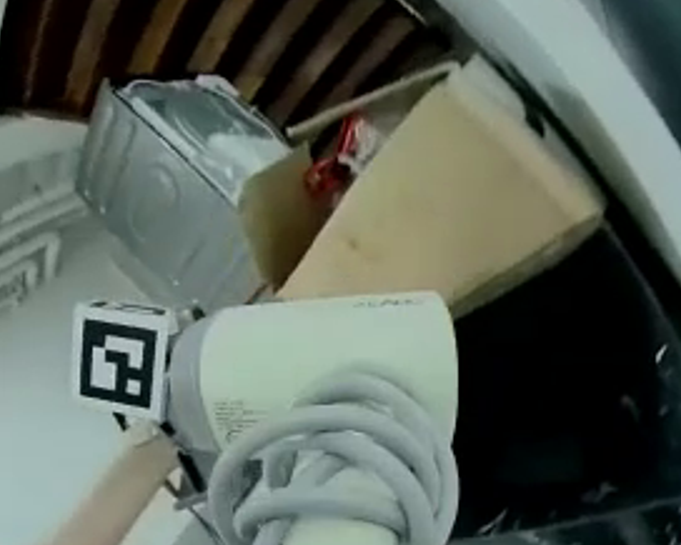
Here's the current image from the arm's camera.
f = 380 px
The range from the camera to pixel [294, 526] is 3.0 in.
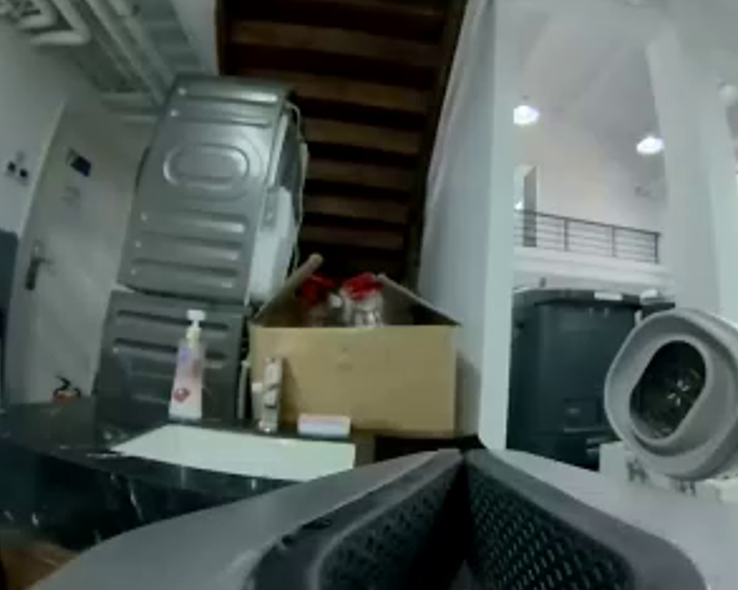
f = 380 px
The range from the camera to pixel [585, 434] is 49.9 in.
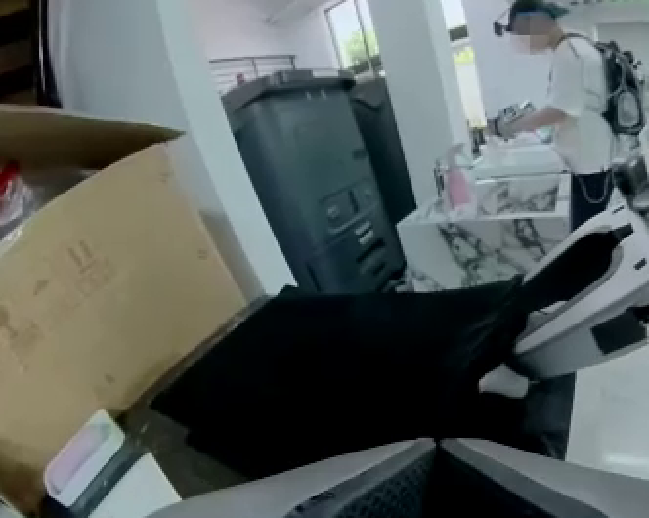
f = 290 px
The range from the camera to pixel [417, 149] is 47.8 in.
